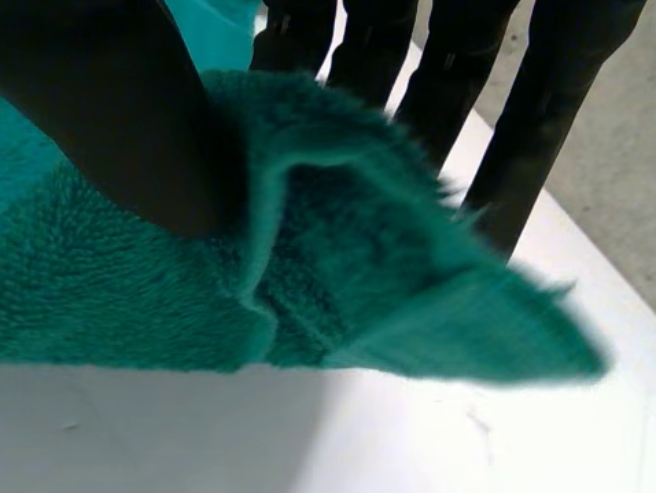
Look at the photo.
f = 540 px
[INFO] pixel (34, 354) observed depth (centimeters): 16
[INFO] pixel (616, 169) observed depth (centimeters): 57
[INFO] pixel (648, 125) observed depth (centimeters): 54
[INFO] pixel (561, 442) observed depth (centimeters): 31
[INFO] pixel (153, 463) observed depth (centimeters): 17
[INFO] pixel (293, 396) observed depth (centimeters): 21
